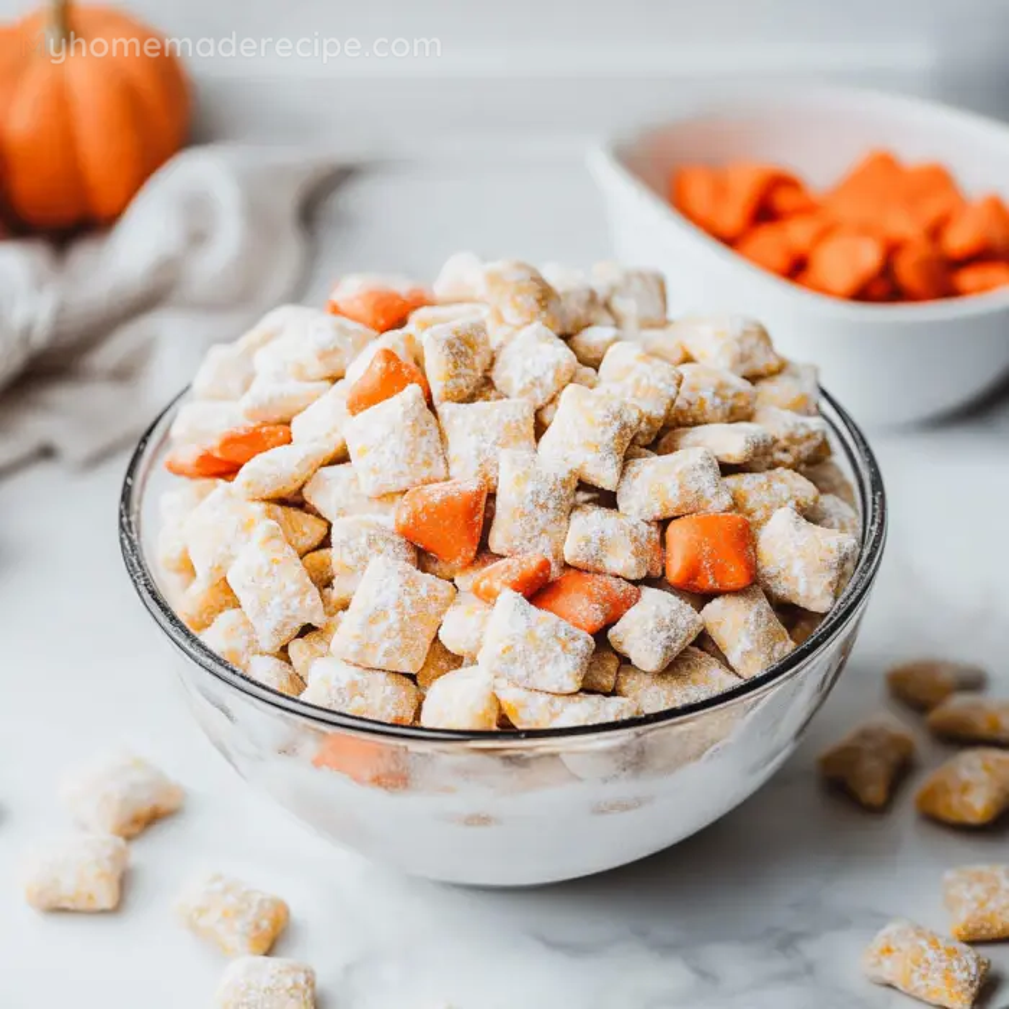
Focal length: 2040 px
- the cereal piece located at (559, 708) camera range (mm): 432
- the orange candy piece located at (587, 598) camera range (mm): 445
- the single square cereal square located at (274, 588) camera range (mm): 449
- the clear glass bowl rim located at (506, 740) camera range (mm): 421
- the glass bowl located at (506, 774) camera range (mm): 432
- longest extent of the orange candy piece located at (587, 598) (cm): 2.4
